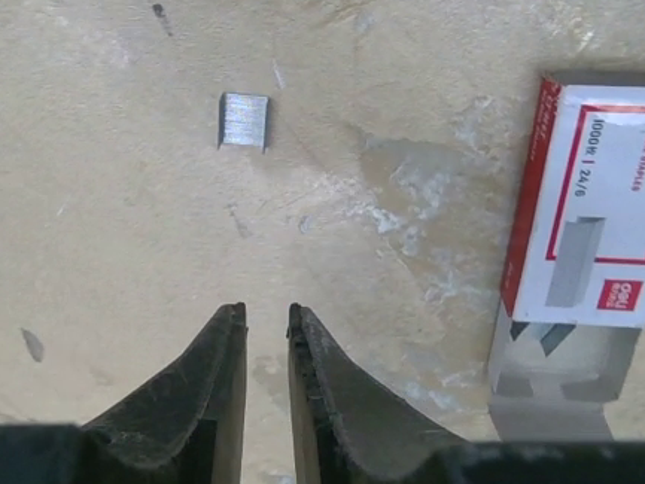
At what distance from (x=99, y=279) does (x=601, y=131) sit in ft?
0.491

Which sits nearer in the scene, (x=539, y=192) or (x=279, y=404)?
(x=539, y=192)

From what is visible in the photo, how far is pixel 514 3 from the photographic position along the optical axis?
0.158 metres

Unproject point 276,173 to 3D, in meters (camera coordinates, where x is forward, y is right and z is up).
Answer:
(0.183, -0.013, 0.019)

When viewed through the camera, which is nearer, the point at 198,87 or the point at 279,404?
the point at 198,87

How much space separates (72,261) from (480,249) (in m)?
0.126

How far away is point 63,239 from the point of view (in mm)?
196

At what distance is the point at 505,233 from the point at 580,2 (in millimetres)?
64

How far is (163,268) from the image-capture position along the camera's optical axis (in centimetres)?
20.0

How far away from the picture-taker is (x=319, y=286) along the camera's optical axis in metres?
0.202

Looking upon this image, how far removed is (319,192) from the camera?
0.185 metres

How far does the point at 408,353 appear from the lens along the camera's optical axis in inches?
8.39

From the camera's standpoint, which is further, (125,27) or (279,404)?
(279,404)

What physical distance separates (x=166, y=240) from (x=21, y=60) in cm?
6.5

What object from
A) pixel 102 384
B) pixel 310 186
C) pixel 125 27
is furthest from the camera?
pixel 102 384

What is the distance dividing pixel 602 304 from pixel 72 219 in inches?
6.10

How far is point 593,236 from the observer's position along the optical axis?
6.79 inches

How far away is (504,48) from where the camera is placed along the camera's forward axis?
0.164 metres

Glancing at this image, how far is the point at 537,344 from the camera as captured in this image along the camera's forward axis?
0.205 metres

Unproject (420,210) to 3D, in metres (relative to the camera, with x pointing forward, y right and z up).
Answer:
(0.187, 0.027, 0.009)

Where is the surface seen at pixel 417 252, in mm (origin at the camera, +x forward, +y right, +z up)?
(194, 28, -3)

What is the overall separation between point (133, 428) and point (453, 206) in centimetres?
12.6

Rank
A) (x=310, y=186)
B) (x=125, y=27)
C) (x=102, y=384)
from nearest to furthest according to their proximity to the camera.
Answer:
(x=125, y=27), (x=310, y=186), (x=102, y=384)
